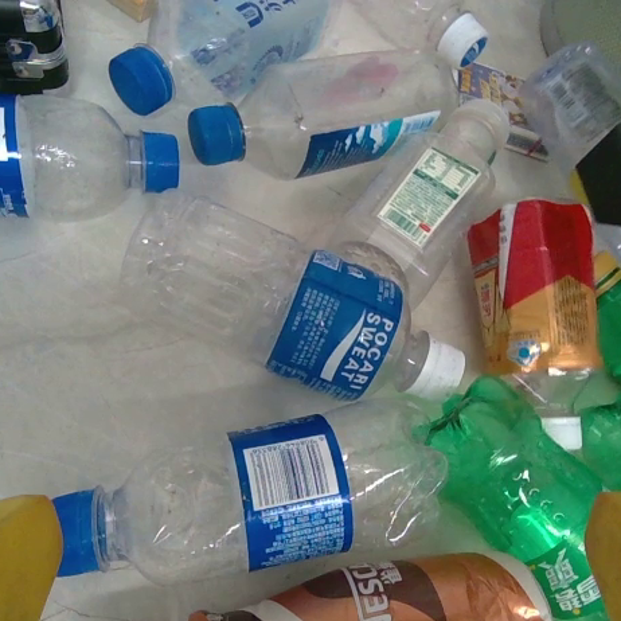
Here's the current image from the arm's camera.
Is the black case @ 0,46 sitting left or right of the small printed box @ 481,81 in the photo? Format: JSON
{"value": "left"}
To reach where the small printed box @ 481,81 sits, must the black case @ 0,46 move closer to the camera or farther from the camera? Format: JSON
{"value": "farther"}
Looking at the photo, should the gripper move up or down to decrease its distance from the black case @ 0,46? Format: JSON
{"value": "up"}
